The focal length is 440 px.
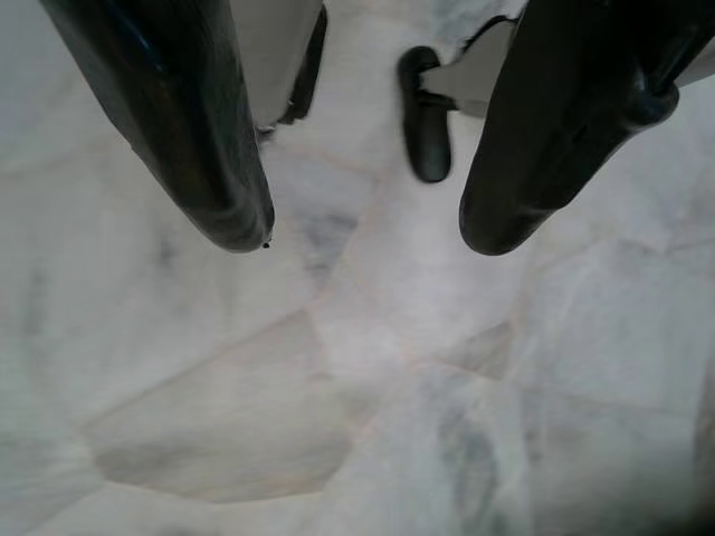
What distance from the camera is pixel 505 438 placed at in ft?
2.396

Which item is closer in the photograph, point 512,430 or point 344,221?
point 344,221

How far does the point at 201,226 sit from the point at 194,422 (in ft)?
1.976

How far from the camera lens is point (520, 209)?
78 mm

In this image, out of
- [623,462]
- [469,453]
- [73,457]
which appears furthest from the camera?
[623,462]

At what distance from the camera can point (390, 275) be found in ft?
2.155

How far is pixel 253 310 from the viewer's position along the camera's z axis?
24.22 inches

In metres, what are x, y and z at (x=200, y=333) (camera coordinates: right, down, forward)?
(-0.216, 0.093, 0.601)

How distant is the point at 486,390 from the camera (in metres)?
0.709

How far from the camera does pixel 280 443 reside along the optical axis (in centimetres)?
63.2

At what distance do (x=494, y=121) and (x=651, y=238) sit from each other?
2.855ft

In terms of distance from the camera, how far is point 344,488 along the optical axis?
0.658 metres

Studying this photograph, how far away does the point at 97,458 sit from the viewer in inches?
22.77

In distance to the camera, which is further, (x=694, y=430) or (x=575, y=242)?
(x=694, y=430)

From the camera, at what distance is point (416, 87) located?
1.964 feet

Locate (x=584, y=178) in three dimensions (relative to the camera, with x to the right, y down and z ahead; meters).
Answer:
(0.034, -0.013, 0.067)

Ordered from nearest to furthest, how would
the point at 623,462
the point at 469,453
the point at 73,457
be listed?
1. the point at 73,457
2. the point at 469,453
3. the point at 623,462

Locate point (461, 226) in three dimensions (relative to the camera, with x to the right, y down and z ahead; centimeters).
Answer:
(2.4, -0.9, 10.6)

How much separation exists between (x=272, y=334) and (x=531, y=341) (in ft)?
1.378

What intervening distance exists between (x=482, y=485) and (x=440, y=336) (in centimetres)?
26.6

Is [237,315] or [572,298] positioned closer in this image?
[237,315]

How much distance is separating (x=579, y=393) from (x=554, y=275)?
0.732 ft

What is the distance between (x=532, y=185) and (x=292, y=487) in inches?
26.42
